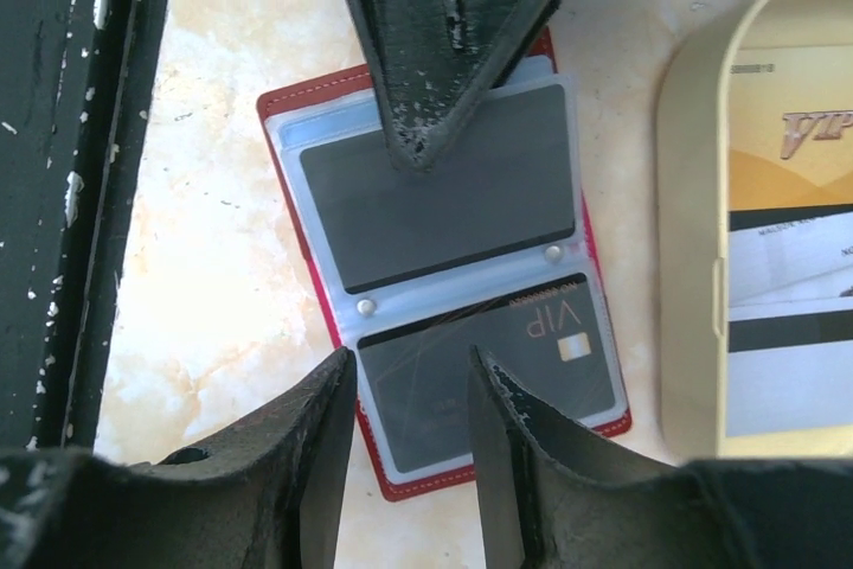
Q1. If someone at the camera is told to take the rightmost of the two, which do they pick, the gold VIP card at 823,113 or the grey card at 411,224?
A1. the gold VIP card

Q2. If a tool sweeps the gold VIP card at 823,113 rightward in the camera image, does the gold VIP card at 823,113 get closer to the grey card at 411,224?
A2. no

